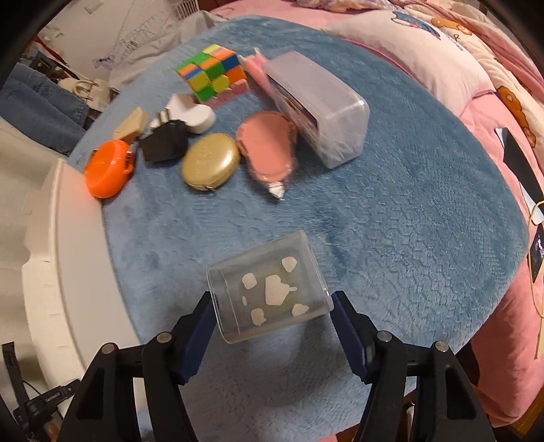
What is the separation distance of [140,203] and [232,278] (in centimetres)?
15.5

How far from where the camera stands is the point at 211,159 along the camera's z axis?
0.530 ft

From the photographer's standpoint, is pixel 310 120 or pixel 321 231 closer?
pixel 310 120

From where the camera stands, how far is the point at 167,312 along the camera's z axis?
0.163 metres

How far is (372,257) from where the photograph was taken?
0.450 feet

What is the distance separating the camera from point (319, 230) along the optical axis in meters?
0.149

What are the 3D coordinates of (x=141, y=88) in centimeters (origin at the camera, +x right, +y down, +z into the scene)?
(-26.1, -29.5, 26.4)

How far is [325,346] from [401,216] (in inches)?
4.33

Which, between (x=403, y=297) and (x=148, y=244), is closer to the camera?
(x=403, y=297)

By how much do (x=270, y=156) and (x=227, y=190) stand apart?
0.047m

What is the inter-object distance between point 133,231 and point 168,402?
19.8cm

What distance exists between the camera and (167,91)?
0.760 feet

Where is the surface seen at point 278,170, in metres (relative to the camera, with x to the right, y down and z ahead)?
(0.002, -0.050, 0.148)

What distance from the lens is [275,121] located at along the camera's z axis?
0.511 ft

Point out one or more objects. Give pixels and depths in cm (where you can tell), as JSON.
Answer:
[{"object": "colourful puzzle cube", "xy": [213, 73], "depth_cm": 15.3}, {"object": "gold oval compact", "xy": [210, 165], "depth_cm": 16.1}, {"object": "white charger", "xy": [190, 114], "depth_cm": 17.9}, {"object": "frosted rectangular container", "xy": [320, 109], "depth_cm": 10.5}, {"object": "white bin", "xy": [68, 255]}, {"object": "pink pouch", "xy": [269, 150], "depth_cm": 15.2}]

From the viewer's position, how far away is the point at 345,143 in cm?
12.9

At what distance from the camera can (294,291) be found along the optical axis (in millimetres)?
111

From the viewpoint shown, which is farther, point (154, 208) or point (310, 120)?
point (154, 208)
